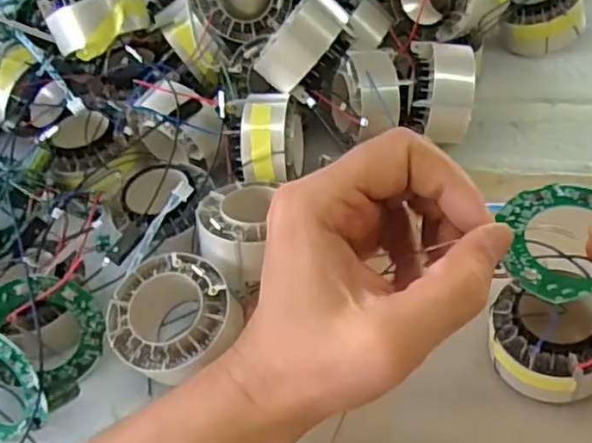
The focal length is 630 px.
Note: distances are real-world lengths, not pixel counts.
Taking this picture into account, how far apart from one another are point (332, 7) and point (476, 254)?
236 millimetres

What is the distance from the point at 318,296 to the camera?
0.22 metres

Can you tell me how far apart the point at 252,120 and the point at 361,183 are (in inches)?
7.03

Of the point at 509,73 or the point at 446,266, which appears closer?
the point at 446,266

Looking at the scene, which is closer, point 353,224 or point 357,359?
point 357,359

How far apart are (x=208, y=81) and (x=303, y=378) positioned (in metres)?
0.31

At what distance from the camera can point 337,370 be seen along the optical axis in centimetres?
21.2

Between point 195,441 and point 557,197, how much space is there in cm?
18.4

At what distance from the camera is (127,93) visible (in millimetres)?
478

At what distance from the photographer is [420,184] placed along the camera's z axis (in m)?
0.23

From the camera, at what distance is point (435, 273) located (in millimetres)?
212

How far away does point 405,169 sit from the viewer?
9.05 inches

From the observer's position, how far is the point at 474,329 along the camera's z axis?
1.118ft

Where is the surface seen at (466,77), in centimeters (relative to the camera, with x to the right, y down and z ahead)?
(10.9, -9.2, 39.8)

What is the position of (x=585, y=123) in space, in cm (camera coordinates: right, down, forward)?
(21.0, -7.1, 44.1)

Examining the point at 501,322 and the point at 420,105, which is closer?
the point at 501,322

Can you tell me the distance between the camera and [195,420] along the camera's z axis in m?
0.24

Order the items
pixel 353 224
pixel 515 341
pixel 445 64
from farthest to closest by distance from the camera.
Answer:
pixel 445 64 → pixel 515 341 → pixel 353 224

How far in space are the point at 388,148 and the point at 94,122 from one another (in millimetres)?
281

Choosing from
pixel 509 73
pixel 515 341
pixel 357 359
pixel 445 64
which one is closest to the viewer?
pixel 357 359

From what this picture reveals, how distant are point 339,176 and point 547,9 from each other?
0.34 metres

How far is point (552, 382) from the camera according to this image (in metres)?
0.30

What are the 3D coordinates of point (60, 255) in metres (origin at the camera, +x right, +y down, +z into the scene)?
(-0.133, 0.020, 0.376)
